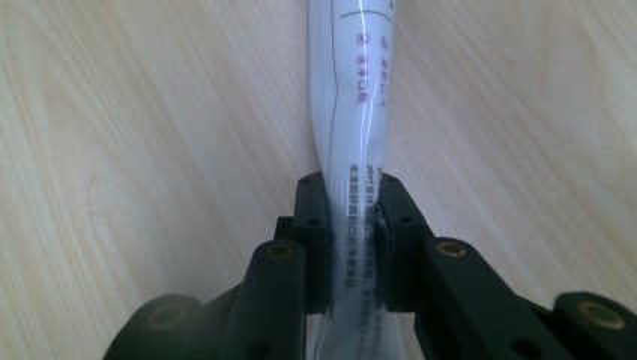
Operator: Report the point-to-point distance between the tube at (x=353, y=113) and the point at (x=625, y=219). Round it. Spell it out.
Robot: four inches
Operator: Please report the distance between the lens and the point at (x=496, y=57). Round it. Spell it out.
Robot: five inches
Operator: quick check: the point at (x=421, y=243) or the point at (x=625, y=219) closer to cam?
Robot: the point at (x=421, y=243)
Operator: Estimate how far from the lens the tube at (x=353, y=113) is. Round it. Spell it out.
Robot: three inches
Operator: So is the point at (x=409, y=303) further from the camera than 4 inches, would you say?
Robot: no
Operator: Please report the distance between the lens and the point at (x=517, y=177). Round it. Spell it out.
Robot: five inches
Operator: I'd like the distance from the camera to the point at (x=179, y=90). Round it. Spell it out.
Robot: five inches
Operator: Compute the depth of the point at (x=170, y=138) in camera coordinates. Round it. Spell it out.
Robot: five inches
